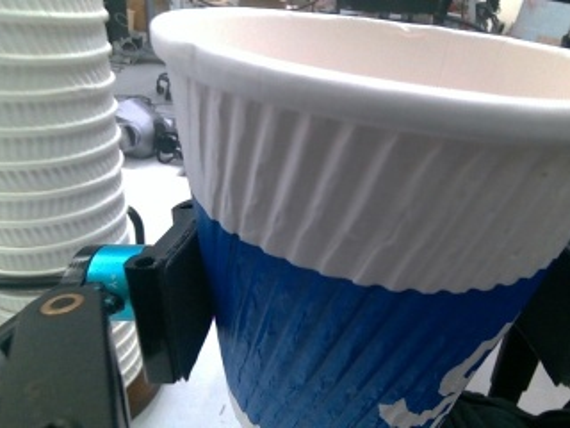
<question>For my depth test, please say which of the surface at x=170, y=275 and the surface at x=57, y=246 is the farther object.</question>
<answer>The surface at x=57, y=246</answer>
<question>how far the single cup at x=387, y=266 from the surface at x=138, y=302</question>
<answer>4.7 cm</answer>
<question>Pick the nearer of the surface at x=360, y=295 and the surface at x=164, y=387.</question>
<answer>The surface at x=360, y=295</answer>
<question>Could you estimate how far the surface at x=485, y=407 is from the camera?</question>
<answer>38.5 cm</answer>
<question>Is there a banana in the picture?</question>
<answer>No, there is no banana in the picture.</answer>
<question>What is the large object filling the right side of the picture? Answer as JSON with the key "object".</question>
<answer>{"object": "paper cup"}</answer>
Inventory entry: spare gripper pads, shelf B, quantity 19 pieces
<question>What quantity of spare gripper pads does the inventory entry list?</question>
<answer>The entry lists 19 pieces.</answer>
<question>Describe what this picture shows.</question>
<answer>A black gripper is at the side of a ribbed white and blue paper cup, with a tall stack of white cups to the left and a cluttered room behind.</answer>
